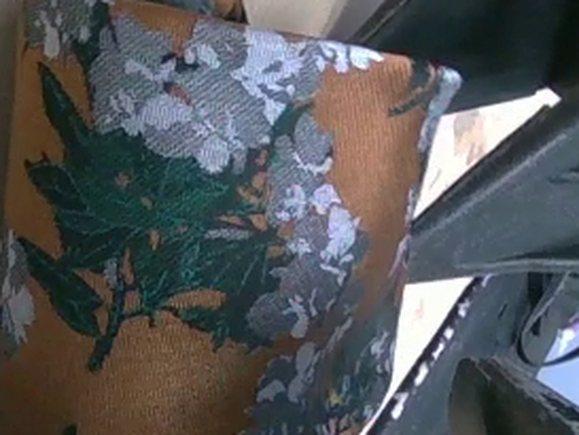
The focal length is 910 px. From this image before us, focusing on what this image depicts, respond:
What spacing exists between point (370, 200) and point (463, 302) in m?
0.266

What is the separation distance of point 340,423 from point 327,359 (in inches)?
0.55

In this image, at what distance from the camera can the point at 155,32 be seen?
112 mm

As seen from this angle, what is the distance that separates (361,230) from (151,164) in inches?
1.30

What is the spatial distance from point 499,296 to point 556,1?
20.6cm

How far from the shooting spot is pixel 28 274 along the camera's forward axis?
0.417 feet

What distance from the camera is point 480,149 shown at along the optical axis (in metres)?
0.359

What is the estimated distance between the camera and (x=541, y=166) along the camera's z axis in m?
0.179

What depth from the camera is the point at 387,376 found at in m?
0.156

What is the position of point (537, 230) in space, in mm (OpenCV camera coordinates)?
(52, 3, 191)

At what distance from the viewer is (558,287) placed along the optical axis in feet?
1.590

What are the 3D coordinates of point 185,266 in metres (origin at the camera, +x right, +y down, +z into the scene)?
(-0.014, 0.006, 0.119)

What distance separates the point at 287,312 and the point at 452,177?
0.222 m

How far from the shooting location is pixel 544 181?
18.2 centimetres

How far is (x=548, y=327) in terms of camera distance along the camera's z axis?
1.595ft

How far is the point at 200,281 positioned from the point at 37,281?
2.4 centimetres

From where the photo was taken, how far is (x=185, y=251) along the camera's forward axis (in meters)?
0.118

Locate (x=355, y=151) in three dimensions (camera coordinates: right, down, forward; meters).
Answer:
(0.009, -0.009, 0.125)
